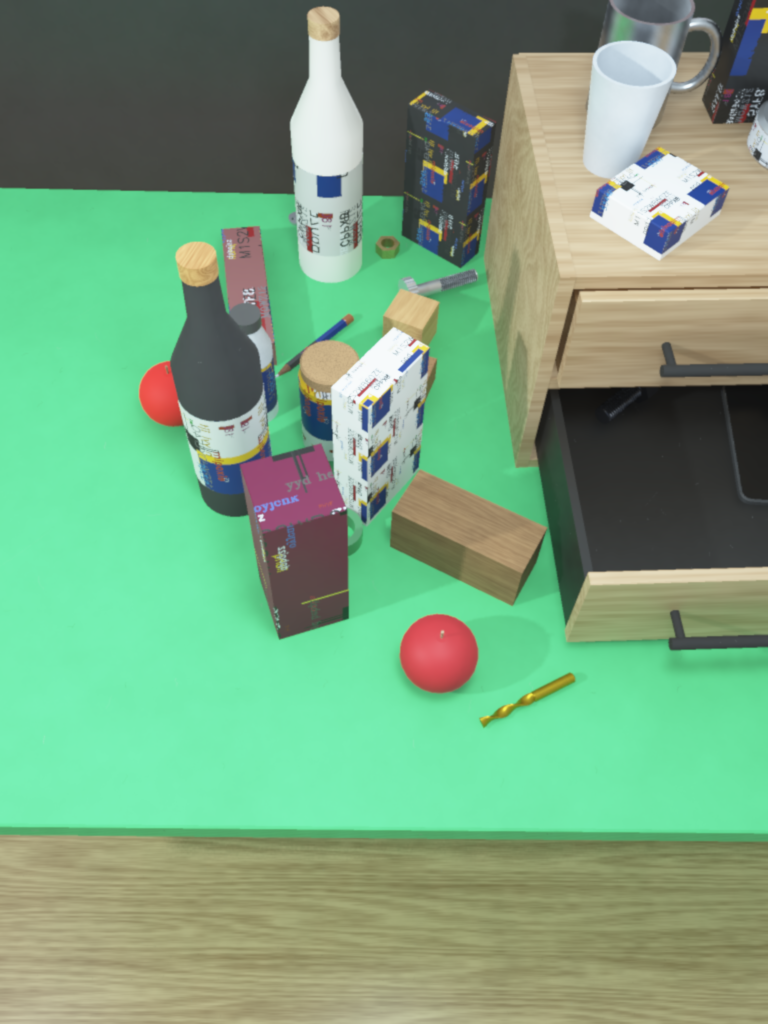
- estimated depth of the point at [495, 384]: 104 cm
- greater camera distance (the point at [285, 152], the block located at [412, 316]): the point at [285, 152]
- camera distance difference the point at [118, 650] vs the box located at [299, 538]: 12 cm
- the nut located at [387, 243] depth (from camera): 116 cm
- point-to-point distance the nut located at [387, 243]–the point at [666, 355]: 46 cm
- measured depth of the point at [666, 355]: 81 cm
